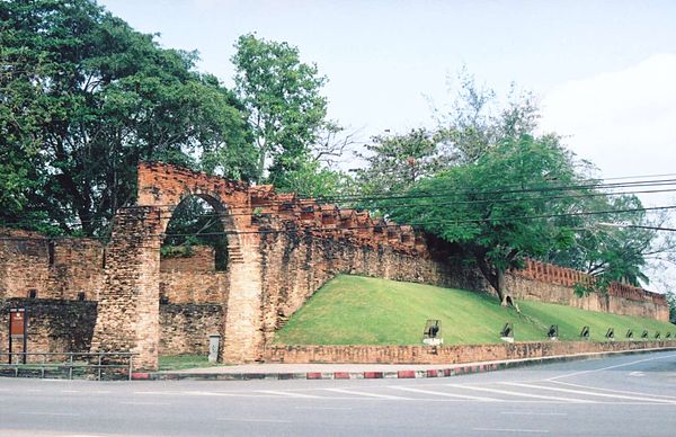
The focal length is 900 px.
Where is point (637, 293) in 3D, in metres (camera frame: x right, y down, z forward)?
(26.01, 6.51, 78.06)

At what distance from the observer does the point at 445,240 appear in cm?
4241

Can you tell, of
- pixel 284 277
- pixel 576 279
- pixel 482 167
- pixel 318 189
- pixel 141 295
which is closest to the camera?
pixel 141 295

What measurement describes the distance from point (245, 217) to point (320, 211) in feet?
19.1

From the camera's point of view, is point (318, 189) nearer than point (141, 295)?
No

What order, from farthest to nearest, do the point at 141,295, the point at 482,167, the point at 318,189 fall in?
the point at 318,189, the point at 482,167, the point at 141,295

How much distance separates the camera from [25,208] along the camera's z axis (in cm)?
3906

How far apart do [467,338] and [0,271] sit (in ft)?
55.2

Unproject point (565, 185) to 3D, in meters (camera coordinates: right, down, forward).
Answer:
(9.59, -1.40, 37.94)

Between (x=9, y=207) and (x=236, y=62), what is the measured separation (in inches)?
722

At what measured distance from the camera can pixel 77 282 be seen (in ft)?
114

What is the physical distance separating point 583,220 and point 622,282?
34281 millimetres

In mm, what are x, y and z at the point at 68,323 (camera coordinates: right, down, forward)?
(-9069, 3540, 30172)

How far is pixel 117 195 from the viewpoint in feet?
137

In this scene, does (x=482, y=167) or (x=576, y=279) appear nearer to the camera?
(x=482, y=167)

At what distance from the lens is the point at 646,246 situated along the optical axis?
6712cm

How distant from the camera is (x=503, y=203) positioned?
125 feet

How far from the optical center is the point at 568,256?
79.6m

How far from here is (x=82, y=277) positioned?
115 feet

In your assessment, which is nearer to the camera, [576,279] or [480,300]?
[480,300]

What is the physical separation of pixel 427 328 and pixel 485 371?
2.11 m

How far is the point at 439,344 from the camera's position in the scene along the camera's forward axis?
26.4m

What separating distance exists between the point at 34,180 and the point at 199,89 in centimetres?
818
